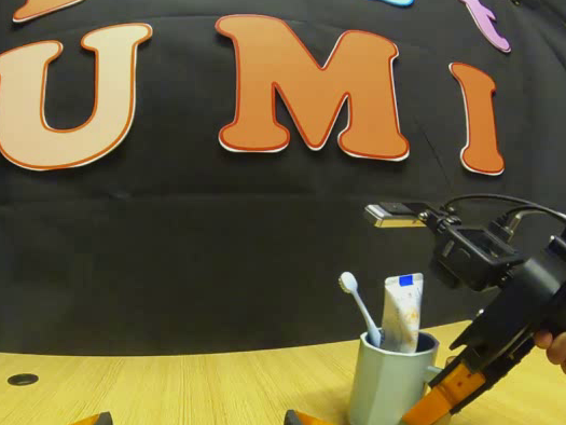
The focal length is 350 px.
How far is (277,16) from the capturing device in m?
0.59

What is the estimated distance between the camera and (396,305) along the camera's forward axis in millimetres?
323

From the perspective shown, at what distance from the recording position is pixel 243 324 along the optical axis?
0.59m

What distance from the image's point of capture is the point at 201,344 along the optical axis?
1.914ft

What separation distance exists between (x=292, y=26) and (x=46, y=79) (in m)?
0.47

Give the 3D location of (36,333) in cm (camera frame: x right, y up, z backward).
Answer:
(-45.5, -24.8, -48.3)

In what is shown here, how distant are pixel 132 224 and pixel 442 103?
0.72 metres

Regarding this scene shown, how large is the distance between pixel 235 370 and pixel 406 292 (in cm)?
35.8

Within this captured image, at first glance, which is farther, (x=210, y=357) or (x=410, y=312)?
(x=210, y=357)

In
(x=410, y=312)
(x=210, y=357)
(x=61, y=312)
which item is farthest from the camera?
(x=210, y=357)

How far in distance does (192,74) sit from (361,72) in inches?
12.93

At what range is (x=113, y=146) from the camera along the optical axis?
0.51m

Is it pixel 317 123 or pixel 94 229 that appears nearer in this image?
pixel 94 229

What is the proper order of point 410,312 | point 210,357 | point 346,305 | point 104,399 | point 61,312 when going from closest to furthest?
point 410,312 < point 104,399 < point 61,312 < point 210,357 < point 346,305

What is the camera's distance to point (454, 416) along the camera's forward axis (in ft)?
1.13

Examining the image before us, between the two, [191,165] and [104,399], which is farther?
[191,165]

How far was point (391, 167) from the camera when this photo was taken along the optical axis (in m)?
0.67

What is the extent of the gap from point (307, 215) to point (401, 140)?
0.895 feet

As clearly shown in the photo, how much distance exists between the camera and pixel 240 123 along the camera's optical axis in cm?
57.1

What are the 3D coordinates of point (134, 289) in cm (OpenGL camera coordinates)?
(-25.3, -14.8, -53.6)

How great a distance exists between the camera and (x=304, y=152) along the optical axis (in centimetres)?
61.1

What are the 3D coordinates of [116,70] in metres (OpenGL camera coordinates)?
(-0.265, 0.297, -0.511)

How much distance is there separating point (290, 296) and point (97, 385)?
0.38 meters
